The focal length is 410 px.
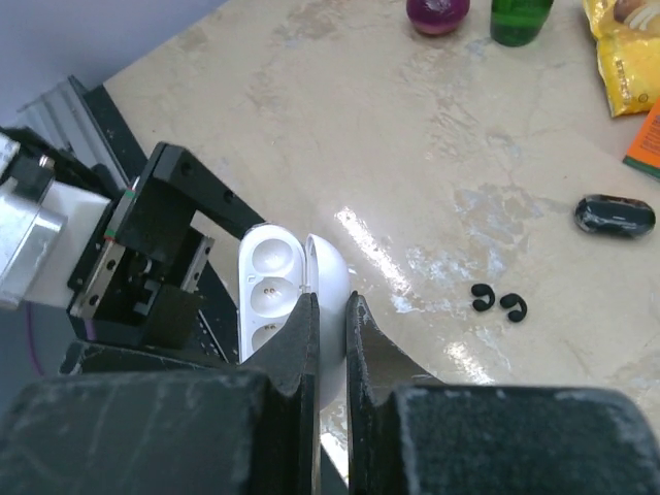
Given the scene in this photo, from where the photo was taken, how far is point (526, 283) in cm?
38.9

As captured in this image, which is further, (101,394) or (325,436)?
(325,436)

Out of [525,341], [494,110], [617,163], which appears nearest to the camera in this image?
[525,341]

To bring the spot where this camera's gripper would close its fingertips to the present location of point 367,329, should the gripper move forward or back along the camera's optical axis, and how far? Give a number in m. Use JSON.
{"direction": "back", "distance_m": 0.044}

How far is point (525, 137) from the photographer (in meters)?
0.446

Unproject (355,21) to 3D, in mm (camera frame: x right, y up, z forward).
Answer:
(24, 324, 561)

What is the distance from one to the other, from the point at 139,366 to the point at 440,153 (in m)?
0.374

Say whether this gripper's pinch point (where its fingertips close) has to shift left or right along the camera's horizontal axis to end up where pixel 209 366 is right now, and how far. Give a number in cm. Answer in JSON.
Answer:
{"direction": "left", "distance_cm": 7.2}

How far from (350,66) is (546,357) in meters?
0.417

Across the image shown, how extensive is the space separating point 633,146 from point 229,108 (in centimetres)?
47.1

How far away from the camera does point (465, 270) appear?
0.405m

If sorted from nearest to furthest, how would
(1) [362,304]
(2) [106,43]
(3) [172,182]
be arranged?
(1) [362,304], (3) [172,182], (2) [106,43]

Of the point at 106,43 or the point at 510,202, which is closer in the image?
the point at 510,202

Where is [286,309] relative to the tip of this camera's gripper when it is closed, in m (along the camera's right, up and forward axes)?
(-0.018, -0.003, 0.001)

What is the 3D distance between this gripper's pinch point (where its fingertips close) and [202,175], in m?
0.126

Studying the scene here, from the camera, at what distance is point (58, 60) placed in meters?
0.593

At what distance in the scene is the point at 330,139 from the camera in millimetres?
494

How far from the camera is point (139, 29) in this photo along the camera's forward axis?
622 mm

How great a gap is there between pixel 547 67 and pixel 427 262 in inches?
11.18

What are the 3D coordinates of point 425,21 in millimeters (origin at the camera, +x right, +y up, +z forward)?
(108, 288, 497)

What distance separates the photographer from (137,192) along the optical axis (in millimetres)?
213

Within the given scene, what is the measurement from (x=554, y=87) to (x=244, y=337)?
1.573 ft

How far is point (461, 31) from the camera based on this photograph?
0.519m

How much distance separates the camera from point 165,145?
219 millimetres

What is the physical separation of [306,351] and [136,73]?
664mm

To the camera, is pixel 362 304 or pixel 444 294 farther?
pixel 444 294

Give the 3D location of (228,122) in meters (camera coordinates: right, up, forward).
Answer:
(-0.146, 0.174, 0.536)
